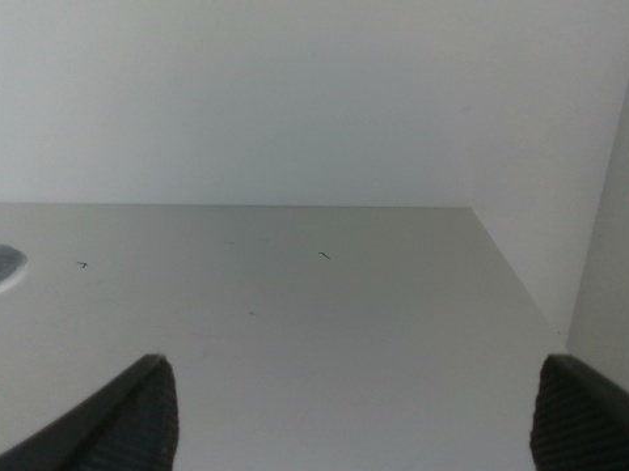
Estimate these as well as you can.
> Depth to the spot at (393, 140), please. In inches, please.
~24.8 inches.
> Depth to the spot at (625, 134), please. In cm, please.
~61.1 centimeters.
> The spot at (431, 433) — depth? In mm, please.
~343 millimeters.
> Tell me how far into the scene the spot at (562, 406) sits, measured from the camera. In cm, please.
~10.4 centimeters.
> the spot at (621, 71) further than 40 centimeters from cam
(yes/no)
Yes.
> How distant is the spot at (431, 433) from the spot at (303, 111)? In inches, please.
~14.6 inches.
